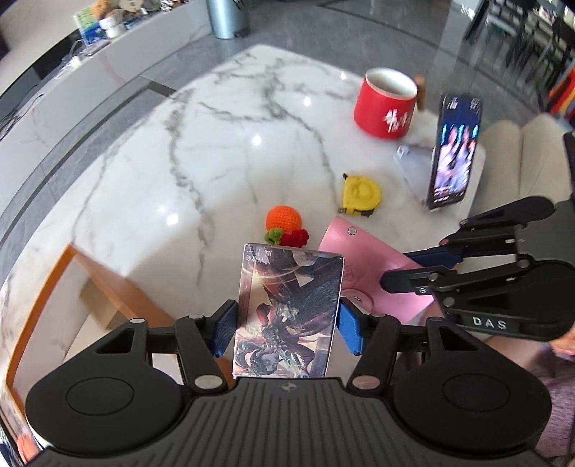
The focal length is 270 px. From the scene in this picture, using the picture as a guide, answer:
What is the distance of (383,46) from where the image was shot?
50.56 inches

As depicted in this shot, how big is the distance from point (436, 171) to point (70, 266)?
16.77 inches

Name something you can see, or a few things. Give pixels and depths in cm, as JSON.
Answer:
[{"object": "orange bin", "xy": [104, 277], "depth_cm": 19.6}, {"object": "picture-printed box", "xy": [288, 316], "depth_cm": 13.4}]

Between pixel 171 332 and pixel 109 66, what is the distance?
1.667 m

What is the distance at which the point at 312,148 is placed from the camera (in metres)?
0.381

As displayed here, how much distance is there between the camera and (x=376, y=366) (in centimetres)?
6.6

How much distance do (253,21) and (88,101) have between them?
4.156 ft

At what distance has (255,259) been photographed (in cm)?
14.7

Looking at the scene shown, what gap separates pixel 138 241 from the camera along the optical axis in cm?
32.4

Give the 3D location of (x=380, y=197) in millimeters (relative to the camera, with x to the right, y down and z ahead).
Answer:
(116, -53, 322)

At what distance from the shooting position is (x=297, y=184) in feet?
1.162

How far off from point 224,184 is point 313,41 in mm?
1458

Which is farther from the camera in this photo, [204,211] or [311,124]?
[311,124]

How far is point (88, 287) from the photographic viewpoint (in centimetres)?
23.5

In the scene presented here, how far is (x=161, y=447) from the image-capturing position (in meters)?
0.037

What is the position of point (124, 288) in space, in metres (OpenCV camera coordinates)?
(-0.162, 0.049, 0.226)

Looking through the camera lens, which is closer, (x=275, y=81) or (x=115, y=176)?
(x=115, y=176)

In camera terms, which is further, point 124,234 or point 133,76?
point 133,76
